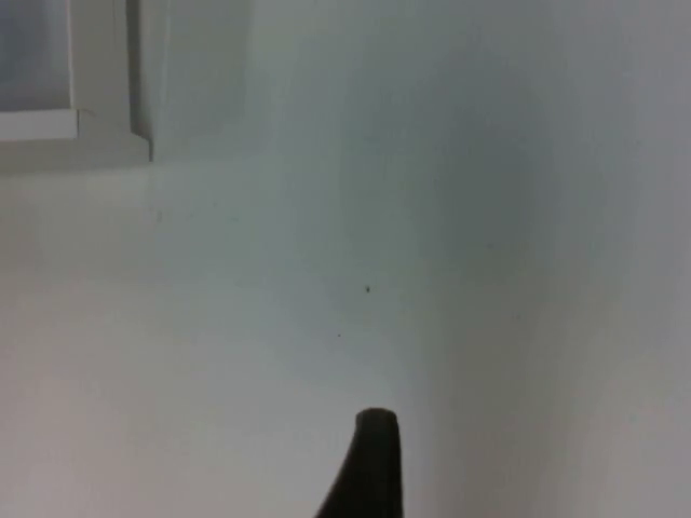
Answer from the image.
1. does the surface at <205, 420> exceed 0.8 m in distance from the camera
No.
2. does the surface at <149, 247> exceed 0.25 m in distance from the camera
Yes.
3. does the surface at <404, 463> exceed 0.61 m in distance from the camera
No.
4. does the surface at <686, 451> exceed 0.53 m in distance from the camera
No.
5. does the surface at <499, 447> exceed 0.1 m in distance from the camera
Yes.
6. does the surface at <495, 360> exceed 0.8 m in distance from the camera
No.
